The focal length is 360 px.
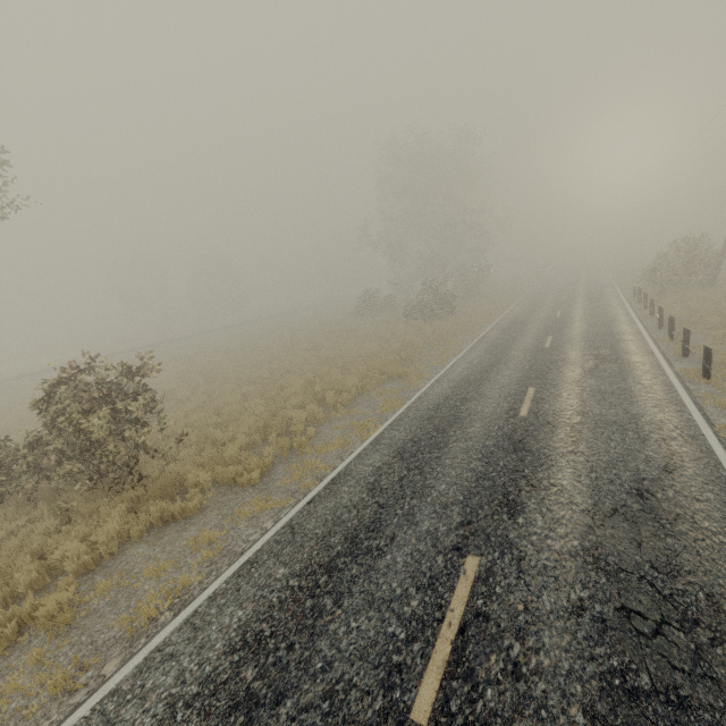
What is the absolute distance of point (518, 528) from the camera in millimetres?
5754

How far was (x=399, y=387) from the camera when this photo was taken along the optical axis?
14430 mm

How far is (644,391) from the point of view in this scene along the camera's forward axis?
10.0 meters

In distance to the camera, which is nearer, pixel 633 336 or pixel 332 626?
pixel 332 626

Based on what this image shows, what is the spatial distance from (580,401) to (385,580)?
7653 mm

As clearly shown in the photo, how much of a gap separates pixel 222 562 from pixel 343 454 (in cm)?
394

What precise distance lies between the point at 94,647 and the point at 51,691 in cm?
61

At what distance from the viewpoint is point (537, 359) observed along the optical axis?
560 inches

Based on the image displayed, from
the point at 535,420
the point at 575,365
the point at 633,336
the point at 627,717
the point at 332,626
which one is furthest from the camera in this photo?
the point at 633,336

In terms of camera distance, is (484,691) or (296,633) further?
(296,633)

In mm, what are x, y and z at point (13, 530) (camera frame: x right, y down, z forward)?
(-8112, 3878, 8414)

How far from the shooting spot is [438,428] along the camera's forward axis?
32.0 feet

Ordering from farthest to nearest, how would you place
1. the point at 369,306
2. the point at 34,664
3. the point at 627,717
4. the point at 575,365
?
the point at 369,306
the point at 575,365
the point at 34,664
the point at 627,717

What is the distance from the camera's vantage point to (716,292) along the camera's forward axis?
2116 centimetres

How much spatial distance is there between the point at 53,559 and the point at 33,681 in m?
3.07

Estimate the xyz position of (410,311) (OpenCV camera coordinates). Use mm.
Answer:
(3872, -4246, 29859)

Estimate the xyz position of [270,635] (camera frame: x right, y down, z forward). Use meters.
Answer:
(-1.19, 3.52, 4.68)

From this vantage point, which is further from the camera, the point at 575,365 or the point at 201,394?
the point at 201,394

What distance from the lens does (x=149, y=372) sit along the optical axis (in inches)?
392

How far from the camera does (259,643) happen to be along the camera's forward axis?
460 cm
